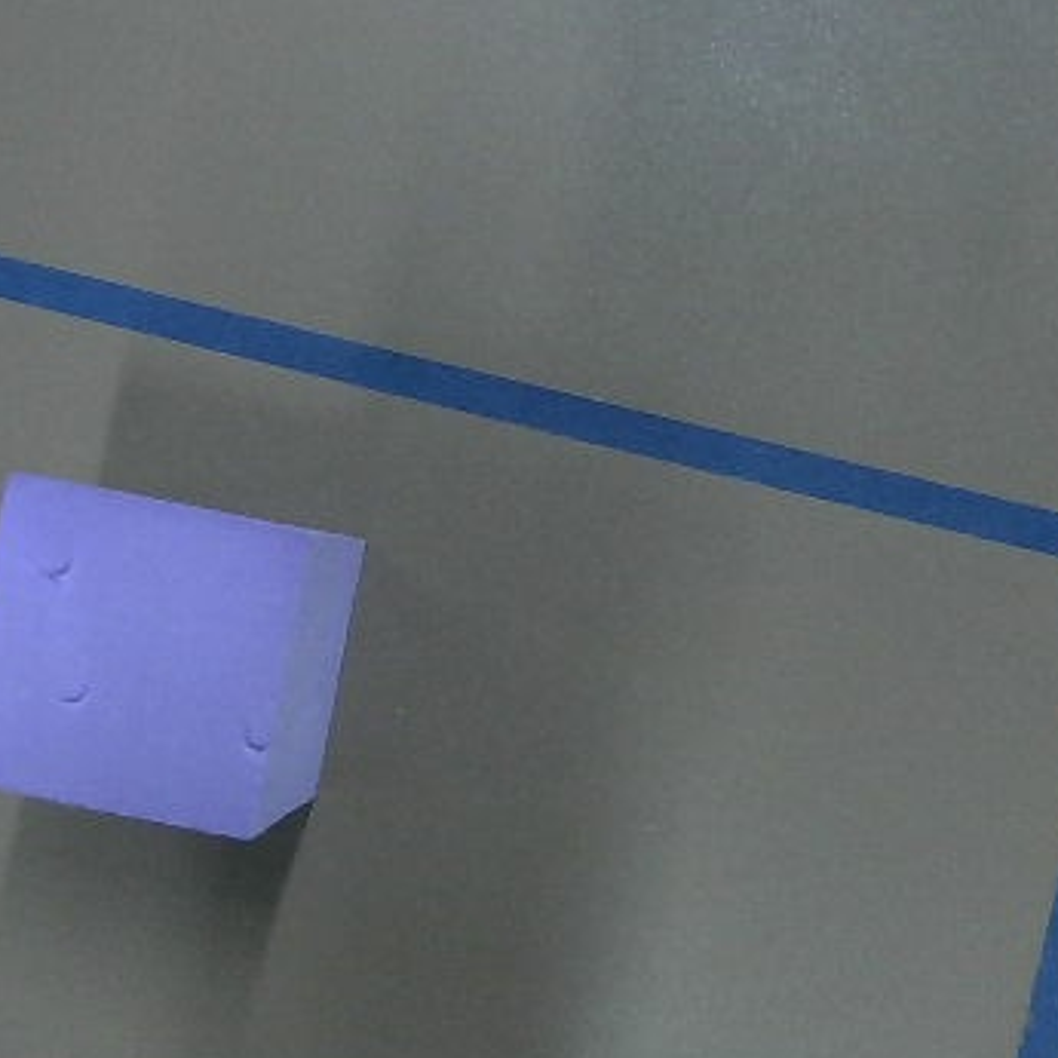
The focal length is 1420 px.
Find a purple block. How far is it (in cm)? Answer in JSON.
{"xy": [157, 645], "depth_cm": 27.1}
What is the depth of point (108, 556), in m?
0.27
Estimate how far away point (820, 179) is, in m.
0.33
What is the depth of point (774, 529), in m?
0.33
